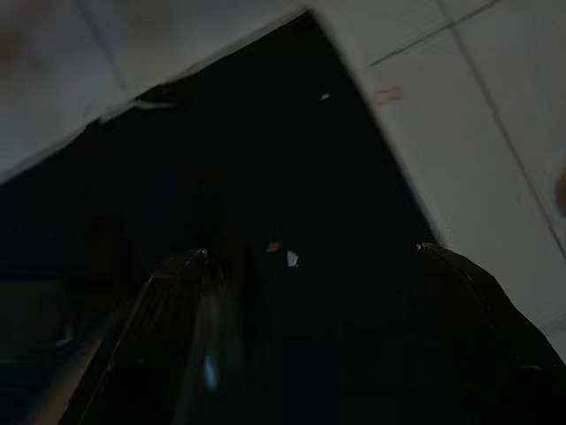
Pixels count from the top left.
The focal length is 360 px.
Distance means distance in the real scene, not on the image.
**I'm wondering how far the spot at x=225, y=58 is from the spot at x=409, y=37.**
Approximately 31.9 cm.

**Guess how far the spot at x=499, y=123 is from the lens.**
That's 60.3 cm.

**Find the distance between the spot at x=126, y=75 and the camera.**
About 62.3 cm from the camera.

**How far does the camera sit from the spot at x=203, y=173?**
60.9 cm, roughly.

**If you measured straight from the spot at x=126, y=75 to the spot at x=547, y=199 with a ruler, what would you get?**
Somewhere around 76.0 cm.

